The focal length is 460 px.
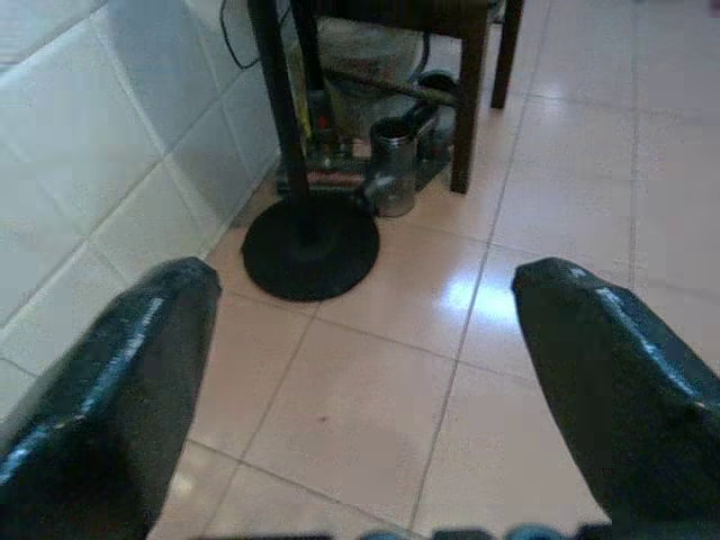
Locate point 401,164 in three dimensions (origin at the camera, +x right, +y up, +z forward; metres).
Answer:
(0.077, 0.195, 0.907)

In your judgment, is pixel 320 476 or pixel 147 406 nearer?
pixel 147 406

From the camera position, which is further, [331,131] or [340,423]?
[331,131]

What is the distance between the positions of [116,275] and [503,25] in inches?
37.59

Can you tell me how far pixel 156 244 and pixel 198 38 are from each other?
361 millimetres

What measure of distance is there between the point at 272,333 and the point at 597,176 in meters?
0.789

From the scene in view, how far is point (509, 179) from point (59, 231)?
34.39 inches

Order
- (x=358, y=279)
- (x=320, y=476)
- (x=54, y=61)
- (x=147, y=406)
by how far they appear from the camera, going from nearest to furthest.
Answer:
(x=147, y=406), (x=54, y=61), (x=320, y=476), (x=358, y=279)

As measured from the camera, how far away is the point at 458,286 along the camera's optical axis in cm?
88.9

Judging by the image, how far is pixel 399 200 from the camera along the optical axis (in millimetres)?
970

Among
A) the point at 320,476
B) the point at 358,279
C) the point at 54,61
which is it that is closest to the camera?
the point at 54,61

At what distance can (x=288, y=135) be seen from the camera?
0.761m

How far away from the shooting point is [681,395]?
0.059 m

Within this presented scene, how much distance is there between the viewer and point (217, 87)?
0.849 meters

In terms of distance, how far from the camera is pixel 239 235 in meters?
1.008

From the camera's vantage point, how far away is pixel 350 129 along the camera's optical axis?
106.2cm

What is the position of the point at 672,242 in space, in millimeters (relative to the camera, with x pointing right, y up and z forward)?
(616, 41, 908)

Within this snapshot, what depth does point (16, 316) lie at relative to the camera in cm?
60.9

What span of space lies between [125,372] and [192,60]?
839 mm

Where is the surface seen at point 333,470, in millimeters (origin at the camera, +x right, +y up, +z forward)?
(-45, -328, 721)

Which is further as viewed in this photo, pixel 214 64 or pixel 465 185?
pixel 465 185

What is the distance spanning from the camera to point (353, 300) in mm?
889

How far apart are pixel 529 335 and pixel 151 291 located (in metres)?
0.076
